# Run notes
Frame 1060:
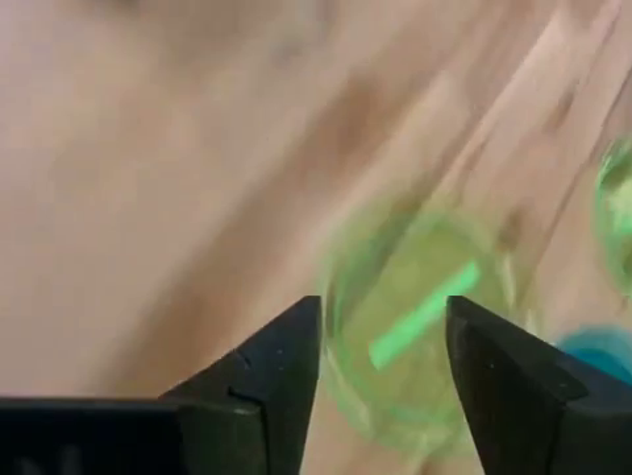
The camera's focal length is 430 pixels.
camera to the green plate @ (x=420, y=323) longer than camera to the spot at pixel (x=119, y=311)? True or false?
True
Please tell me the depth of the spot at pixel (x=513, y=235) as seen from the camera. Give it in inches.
11.5
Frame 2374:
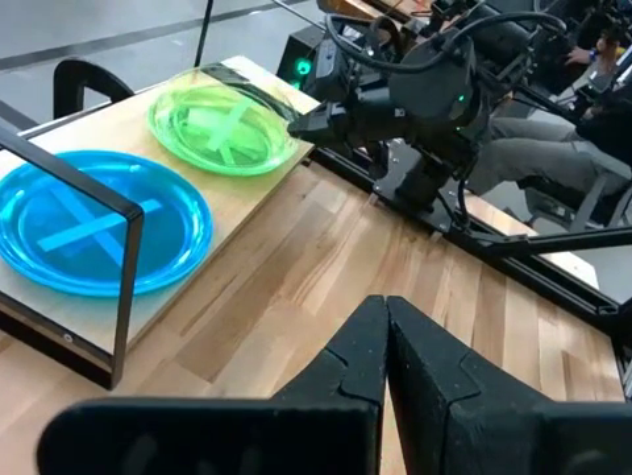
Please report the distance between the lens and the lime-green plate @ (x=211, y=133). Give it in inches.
20.0
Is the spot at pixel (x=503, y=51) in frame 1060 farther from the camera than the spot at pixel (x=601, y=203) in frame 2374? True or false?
False
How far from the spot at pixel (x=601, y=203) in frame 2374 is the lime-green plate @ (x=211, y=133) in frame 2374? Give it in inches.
70.6
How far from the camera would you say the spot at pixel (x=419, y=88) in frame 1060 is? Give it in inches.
11.3
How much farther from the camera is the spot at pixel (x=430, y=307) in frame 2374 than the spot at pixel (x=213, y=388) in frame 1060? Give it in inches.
17.7
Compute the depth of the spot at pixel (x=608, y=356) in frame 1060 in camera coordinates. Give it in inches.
11.9
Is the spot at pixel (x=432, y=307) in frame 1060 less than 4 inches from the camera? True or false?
False
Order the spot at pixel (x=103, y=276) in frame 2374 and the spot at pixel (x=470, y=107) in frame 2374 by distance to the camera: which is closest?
spot at pixel (x=103, y=276) in frame 2374
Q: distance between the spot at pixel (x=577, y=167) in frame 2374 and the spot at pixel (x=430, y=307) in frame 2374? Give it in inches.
58.9
